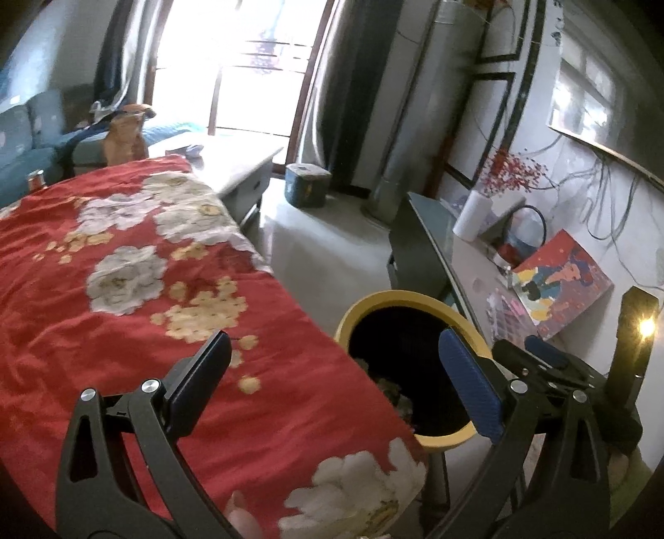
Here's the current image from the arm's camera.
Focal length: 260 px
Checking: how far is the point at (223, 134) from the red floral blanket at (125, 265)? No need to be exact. 224 cm
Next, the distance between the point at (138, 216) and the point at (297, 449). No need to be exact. 37 cm
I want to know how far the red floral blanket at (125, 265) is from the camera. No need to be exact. 22 cm
